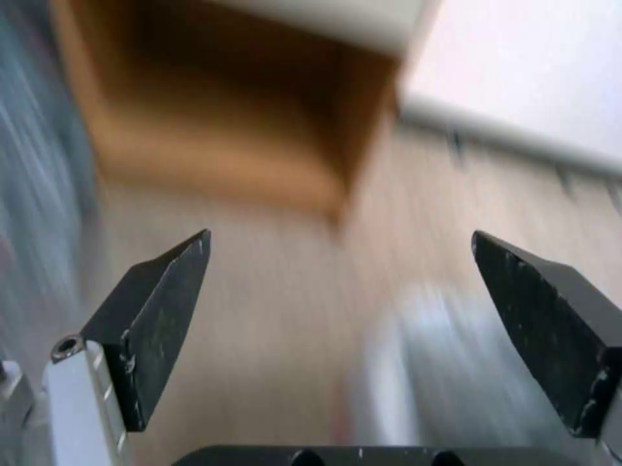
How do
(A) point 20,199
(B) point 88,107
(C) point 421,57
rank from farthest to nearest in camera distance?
(C) point 421,57
(B) point 88,107
(A) point 20,199

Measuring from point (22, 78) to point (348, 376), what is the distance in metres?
0.462

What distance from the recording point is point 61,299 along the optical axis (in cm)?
35.5

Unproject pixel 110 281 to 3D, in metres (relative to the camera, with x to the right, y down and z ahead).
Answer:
(-0.255, 0.045, 0.401)

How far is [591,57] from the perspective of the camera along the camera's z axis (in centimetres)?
82.6

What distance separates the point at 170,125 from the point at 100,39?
0.121m

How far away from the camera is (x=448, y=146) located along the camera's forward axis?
83.6 cm

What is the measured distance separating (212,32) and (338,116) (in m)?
0.278

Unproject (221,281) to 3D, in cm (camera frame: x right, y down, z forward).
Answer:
(-12.5, 5.1, 44.6)

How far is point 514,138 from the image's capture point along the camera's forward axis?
0.962 metres

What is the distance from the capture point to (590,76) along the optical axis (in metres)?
0.863

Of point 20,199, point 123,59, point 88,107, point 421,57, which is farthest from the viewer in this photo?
point 421,57

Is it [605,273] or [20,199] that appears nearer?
[20,199]

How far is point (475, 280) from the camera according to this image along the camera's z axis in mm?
626

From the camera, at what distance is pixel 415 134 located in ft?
2.653

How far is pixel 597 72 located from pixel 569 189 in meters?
0.250

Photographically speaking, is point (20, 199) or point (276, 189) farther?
point (276, 189)

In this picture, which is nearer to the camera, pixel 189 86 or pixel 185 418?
pixel 185 418

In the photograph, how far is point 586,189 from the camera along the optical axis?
0.987m

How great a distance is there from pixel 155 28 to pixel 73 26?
22.7cm

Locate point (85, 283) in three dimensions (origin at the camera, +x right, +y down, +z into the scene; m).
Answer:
(-0.274, 0.046, 0.383)

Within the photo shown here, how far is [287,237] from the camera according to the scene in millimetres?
518

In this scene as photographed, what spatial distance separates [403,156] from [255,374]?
525mm
